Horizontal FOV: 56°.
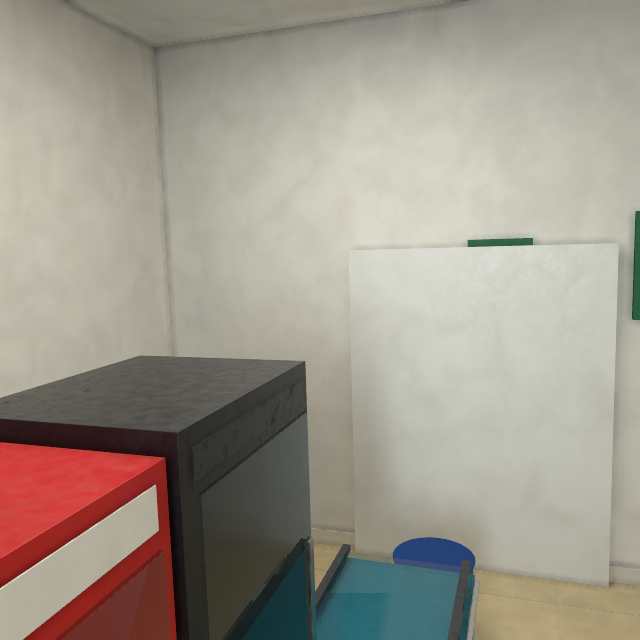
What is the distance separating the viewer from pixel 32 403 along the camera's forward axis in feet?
5.223

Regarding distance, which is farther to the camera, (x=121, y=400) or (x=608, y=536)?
(x=608, y=536)

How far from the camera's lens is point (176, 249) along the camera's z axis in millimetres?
5020

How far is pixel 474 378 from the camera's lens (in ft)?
14.077

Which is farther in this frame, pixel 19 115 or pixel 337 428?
pixel 337 428

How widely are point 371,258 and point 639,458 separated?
228.1cm

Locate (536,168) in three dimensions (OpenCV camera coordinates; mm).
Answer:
(1456, -1019, 4087)

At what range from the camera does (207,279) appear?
16.290 feet

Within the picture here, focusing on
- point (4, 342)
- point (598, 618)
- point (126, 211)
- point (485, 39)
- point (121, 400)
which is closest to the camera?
point (121, 400)

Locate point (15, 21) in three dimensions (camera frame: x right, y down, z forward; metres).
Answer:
(-1.770, -1.735, 3.532)

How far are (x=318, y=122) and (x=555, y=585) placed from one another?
12.171ft

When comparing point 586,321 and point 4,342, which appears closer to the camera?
point 4,342

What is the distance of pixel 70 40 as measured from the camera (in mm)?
3963

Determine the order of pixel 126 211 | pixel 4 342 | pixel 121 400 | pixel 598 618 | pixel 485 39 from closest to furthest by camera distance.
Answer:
pixel 121 400, pixel 4 342, pixel 598 618, pixel 485 39, pixel 126 211

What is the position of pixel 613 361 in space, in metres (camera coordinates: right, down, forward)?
(1.929, 0.273, 3.994)

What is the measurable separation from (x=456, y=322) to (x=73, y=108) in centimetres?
295.5

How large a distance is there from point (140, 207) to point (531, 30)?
3.051 metres

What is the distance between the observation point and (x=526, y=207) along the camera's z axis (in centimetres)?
413.7

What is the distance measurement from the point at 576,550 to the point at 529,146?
110.01 inches

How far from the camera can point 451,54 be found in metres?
4.166

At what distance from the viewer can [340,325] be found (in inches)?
183.37

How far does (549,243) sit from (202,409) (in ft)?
10.830

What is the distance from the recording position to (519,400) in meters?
4.213
